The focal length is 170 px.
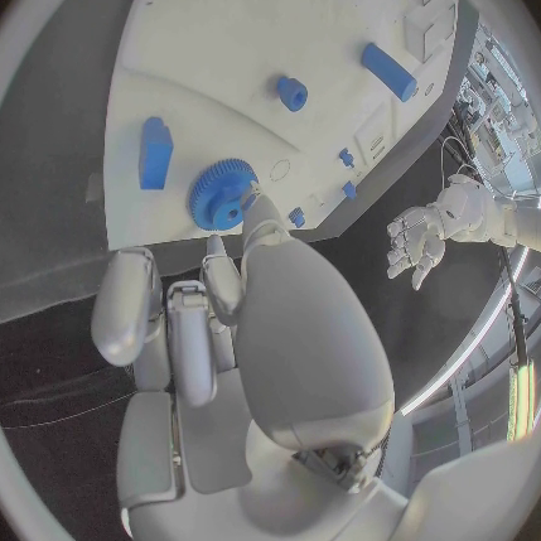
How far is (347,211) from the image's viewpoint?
45.6 centimetres

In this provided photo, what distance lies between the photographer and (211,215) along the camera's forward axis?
12.4 cm

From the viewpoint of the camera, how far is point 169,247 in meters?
0.15

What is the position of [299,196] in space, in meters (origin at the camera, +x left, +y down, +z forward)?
(-0.040, -0.082, 0.223)

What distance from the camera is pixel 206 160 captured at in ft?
0.33

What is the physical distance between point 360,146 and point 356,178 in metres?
0.11

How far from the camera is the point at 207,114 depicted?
2.98 inches

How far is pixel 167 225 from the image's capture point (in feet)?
0.41

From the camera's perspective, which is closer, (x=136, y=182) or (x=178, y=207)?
(x=136, y=182)

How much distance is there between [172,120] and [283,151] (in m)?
0.10

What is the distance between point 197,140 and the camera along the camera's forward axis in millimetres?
86

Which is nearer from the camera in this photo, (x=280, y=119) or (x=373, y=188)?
(x=280, y=119)

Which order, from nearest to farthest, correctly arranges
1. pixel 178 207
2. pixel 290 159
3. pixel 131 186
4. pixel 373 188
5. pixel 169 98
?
pixel 169 98 → pixel 131 186 → pixel 178 207 → pixel 290 159 → pixel 373 188

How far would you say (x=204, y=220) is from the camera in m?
0.13

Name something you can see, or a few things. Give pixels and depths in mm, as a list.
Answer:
- gear (220, 199): 117 mm

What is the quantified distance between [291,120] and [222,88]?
5.5 cm

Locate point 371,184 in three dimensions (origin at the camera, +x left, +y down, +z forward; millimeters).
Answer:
(-269, -180, 385)

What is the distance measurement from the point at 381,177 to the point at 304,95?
447 mm
